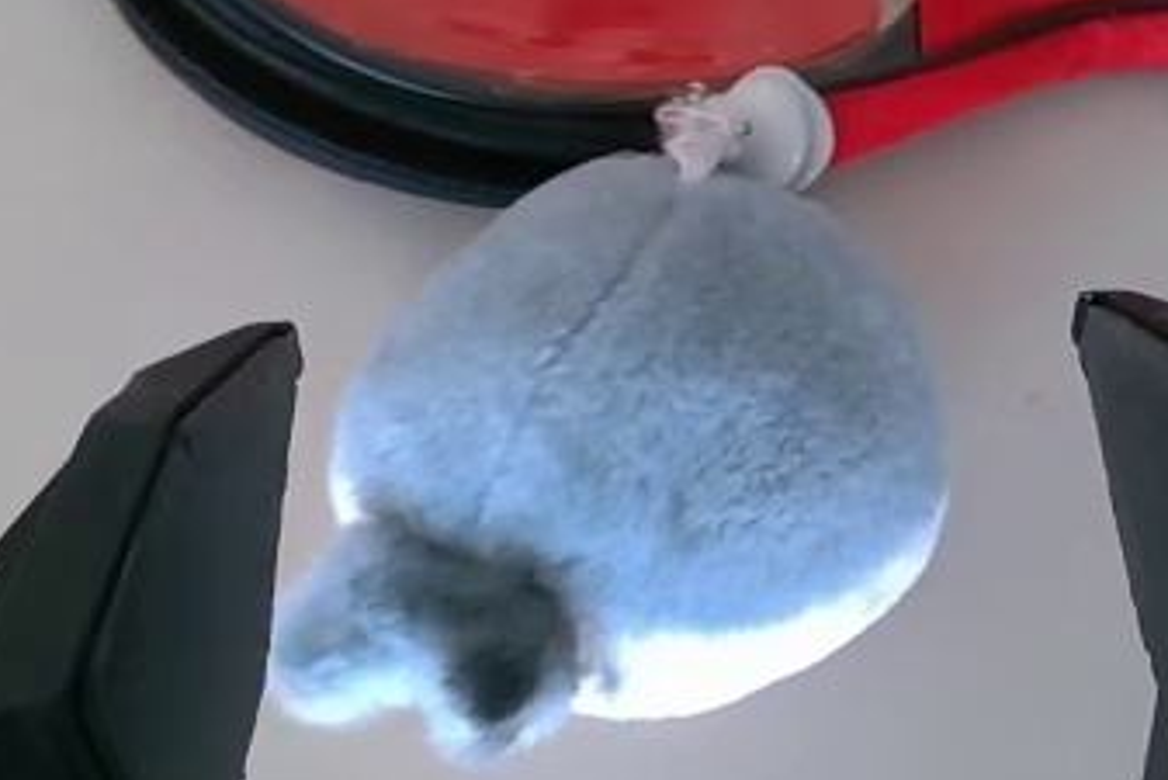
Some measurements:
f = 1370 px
estimated depth of the small grey plush toy: 0.163 m
width across the small grey plush toy: 0.080 m
